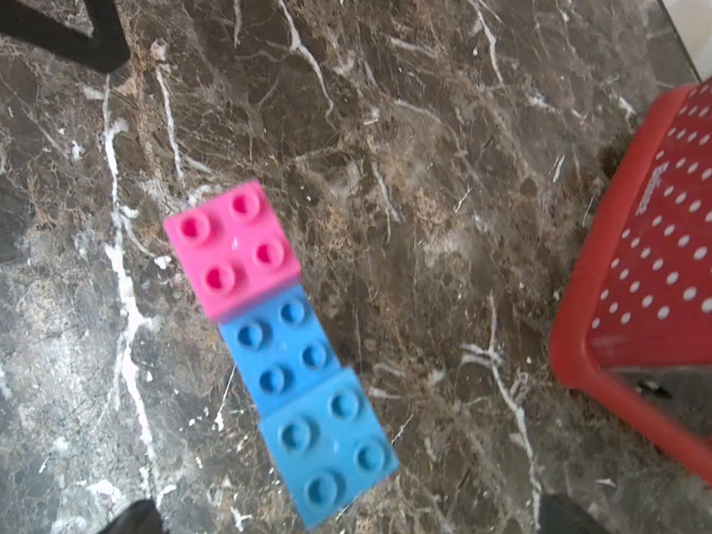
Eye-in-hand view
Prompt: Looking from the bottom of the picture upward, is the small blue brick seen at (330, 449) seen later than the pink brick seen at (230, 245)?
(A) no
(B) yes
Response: (A) no

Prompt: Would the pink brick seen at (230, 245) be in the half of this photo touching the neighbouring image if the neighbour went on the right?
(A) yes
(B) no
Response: (B) no

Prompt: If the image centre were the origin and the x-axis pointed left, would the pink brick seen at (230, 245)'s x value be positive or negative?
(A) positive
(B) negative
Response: (A) positive

